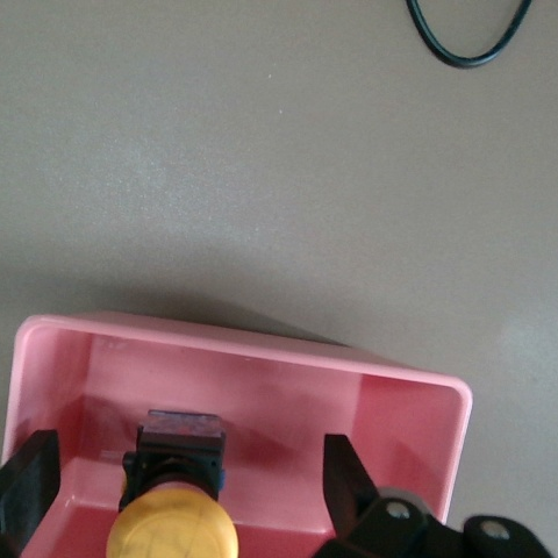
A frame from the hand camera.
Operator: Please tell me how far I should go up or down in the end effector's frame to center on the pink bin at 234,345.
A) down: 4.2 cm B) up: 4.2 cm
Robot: B)
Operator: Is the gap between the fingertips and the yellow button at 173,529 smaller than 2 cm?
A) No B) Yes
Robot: A)
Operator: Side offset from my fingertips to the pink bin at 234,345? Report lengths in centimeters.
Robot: right: 1.3 cm
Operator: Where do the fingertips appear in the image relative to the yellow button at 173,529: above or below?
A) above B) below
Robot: A)
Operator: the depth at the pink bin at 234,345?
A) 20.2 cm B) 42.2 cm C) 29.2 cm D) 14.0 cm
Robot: D)
